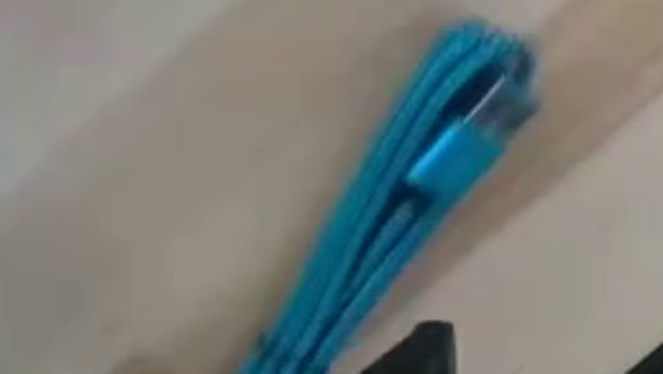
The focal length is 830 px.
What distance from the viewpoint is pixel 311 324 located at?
7.56 inches

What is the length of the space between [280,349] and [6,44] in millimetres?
83

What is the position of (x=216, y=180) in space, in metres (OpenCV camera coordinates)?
(-0.023, -0.001, 0.186)

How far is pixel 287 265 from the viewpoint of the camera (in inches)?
7.71

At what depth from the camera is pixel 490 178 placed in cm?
19.3

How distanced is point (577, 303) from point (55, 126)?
129mm

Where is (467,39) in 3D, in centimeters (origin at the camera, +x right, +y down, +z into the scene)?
(2.8, -3.0, 17.0)

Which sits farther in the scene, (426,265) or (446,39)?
(426,265)

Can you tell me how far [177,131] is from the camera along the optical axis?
0.181 meters

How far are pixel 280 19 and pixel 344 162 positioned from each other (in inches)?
1.34

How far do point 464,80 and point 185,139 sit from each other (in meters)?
0.059

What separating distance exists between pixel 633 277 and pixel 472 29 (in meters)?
0.085

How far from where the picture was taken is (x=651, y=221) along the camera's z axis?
204mm

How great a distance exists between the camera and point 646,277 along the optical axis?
0.692 feet

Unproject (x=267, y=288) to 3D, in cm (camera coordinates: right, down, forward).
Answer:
(-1.4, 2.3, 19.8)

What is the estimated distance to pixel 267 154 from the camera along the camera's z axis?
18.5cm

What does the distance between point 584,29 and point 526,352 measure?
0.285 ft

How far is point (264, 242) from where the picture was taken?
193mm

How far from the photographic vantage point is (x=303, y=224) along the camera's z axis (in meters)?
0.192
